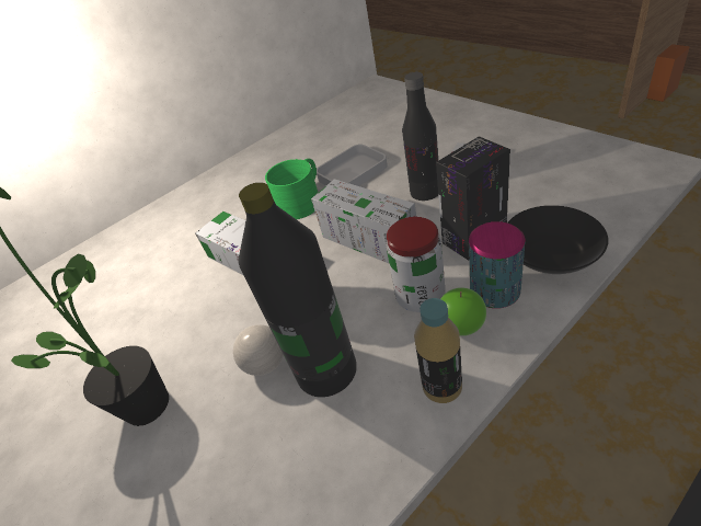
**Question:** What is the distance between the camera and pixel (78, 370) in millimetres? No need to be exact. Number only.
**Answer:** 762

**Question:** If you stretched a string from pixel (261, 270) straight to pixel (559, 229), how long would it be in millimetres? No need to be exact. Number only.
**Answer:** 519

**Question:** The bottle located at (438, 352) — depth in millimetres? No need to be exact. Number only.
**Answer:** 524

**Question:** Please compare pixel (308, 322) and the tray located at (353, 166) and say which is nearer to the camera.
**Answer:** pixel (308, 322)

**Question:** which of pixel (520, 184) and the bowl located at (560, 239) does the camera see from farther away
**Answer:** pixel (520, 184)

